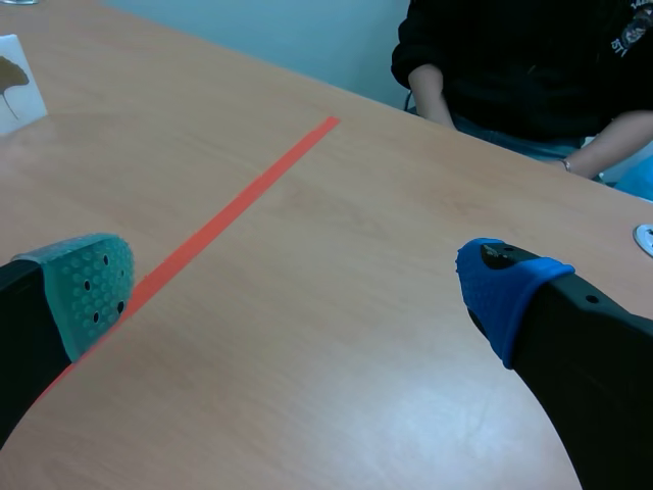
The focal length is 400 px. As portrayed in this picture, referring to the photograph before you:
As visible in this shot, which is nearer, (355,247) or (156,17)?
(355,247)

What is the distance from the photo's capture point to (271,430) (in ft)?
0.954

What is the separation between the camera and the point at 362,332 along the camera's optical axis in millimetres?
356

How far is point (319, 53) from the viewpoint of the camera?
1068 millimetres

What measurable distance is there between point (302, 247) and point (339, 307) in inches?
3.14

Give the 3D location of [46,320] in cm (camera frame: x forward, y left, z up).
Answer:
(8.4, 6.1, -1.6)

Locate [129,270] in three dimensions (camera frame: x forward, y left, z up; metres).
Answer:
(0.109, 0.056, -0.007)

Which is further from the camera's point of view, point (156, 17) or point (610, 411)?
point (156, 17)

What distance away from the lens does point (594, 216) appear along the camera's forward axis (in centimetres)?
51.1

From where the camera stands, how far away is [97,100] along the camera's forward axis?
0.551 metres

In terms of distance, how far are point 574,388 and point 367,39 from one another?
3.675ft

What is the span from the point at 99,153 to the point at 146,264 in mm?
193

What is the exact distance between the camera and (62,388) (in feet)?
0.958

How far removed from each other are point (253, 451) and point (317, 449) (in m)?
0.046

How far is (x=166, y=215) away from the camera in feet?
1.380

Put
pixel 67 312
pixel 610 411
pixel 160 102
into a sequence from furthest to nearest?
1. pixel 160 102
2. pixel 67 312
3. pixel 610 411

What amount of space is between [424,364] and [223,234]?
234 mm

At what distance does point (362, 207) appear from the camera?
0.467 m

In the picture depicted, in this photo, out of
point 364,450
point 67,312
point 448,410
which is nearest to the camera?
point 67,312

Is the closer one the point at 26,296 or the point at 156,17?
the point at 26,296

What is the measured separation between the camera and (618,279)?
441 mm

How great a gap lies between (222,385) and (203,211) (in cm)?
19.7

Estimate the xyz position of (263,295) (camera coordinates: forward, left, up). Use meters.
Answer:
(0.369, 0.064, -0.048)
